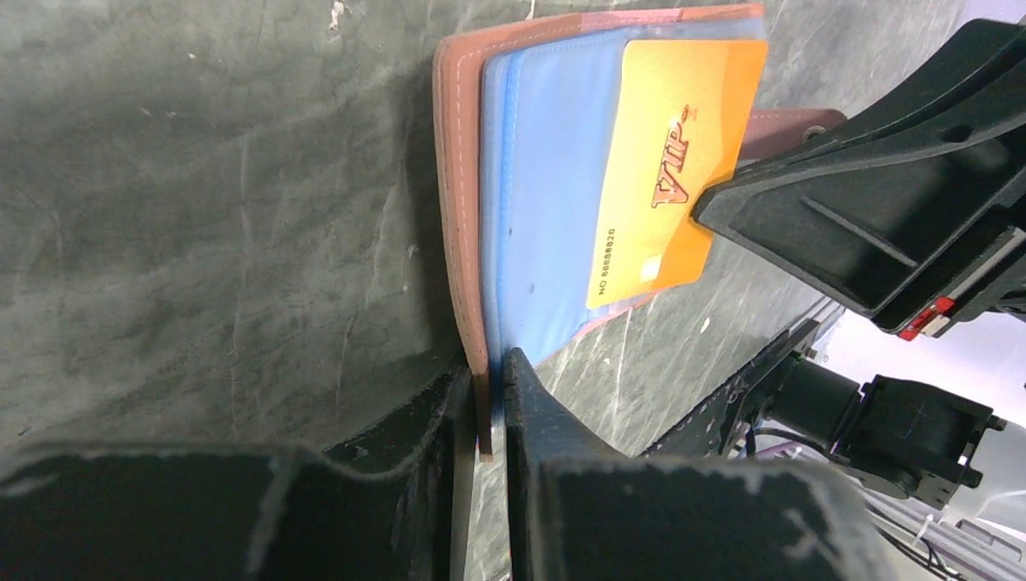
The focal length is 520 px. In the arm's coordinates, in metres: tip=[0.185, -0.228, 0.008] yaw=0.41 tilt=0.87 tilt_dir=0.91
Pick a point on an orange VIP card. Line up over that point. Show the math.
Orange VIP card: at (678, 145)
Spot straight below the gripper: (474, 345)
Gap right in the image ≈ 0.069 m
Gap up in the image ≈ 0.049 m
Image right, in the arm's axes = (cos(yaw), sin(yaw)) = (cos(0.41), sin(0.41)) = (0.917, 0.399)
Image up, in the arm's axes = (-sin(yaw), cos(yaw)) = (-0.399, 0.917)
Move = gap right × image right + gap up × image up = 0.069 × (0.917, 0.399) + 0.049 × (-0.399, 0.917) = (0.044, 0.072) m
Target = tip + move = (0.185, -0.228) + (0.044, 0.072) = (0.229, -0.156) m
Length of the move = √(0.044² + 0.072²) = 0.084 m
Lined up before moving (within 0.02 m)? 0.084 ≥ 0.02, so no
